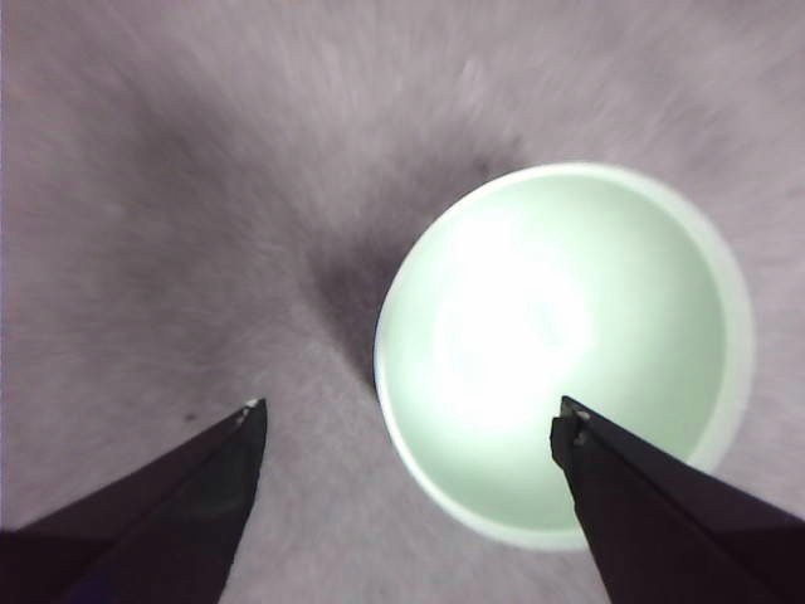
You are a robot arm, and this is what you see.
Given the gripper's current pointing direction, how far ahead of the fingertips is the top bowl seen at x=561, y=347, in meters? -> 0.151
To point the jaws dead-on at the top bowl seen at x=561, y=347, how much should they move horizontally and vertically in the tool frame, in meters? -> 0.077 right / 0.052 down
